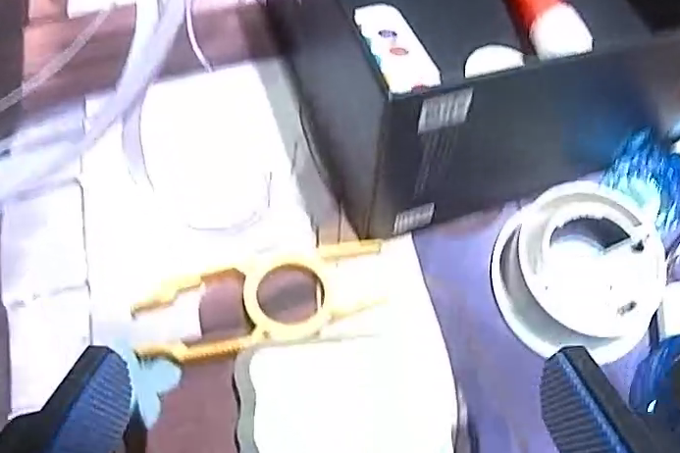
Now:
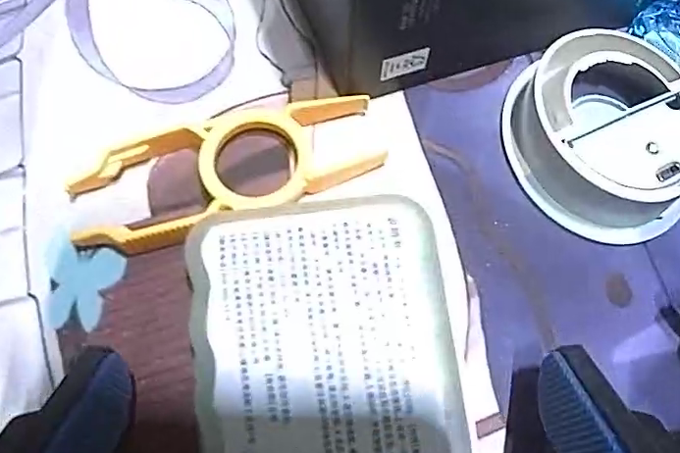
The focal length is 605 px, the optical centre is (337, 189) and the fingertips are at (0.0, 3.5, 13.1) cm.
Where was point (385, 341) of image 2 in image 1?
[393, 442]
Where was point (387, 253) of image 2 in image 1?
[396, 373]
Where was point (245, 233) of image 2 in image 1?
[284, 357]
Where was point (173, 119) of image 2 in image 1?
[220, 252]
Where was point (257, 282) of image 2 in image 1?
[294, 397]
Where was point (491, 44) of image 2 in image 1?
[486, 195]
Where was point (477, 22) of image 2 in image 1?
[476, 178]
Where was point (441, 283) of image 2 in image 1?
[436, 400]
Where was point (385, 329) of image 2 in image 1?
[393, 433]
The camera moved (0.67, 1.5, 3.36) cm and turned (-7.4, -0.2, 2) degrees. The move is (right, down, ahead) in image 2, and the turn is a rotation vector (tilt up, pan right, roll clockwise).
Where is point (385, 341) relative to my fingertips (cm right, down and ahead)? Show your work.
Match in image 1: (393, 442)
Lens distortion: too large to triangulate
Depth: about 11.1 cm
Right of the camera = (x - centre x) * depth / focal length = (385 - 337) * 11.1 / 605 = 0.9 cm
Down from the camera = (y - centre y) * depth / focal length = (341 - 189) * 11.1 / 605 = 2.8 cm
Offset = (right, down, depth) - fingertips = (0.9, 2.8, 11.1) - (0.0, 3.5, 13.1) = (0.9, -0.7, -2.0) cm
Between the fingers? maybe
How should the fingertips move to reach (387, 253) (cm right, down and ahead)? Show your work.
Match in image 1: (396, 373)
Lens distortion: too large to triangulate
Depth: about 11.8 cm
Right of the camera = (x - centre x) * depth / focal length = (387 - 337) * 11.8 / 605 = 1.0 cm
Down from the camera = (y - centre y) * depth / focal length = (253 - 189) * 11.8 / 605 = 1.2 cm
Offset = (right, down, depth) - fingertips = (1.0, 1.2, 11.8) - (0.0, 3.5, 13.1) = (1.0, -2.3, -1.3) cm
Between the fingers? no
